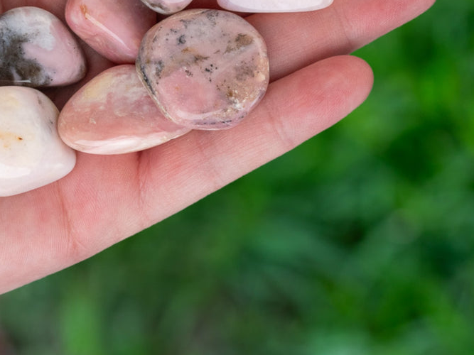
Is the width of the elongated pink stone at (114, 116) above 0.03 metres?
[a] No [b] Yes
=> [a]
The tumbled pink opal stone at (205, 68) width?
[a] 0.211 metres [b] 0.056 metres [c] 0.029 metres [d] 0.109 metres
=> [c]
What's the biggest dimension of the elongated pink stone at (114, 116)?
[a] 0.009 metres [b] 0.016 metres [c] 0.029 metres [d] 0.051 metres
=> [c]
